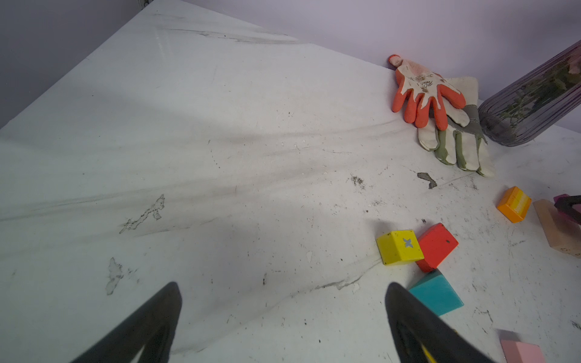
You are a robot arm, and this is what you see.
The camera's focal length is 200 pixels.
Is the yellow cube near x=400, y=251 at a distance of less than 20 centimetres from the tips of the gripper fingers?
yep
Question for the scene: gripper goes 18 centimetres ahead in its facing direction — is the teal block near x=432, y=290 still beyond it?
nope
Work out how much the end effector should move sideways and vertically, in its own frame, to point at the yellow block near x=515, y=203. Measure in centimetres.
35.1 centimetres to the right / 8.1 centimetres down
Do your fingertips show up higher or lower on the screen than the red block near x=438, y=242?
lower
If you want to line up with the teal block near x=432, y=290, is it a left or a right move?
right
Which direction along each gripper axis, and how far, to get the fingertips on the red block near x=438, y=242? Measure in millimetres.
185 millimetres to the right / 85 millimetres down / 122 millimetres forward
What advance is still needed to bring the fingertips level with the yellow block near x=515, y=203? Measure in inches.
7.6 inches
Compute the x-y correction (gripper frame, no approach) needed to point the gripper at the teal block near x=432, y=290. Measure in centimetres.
15.2 centimetres to the right / 10.1 centimetres down
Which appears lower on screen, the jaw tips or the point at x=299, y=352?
the point at x=299, y=352
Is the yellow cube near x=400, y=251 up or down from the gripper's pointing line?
down
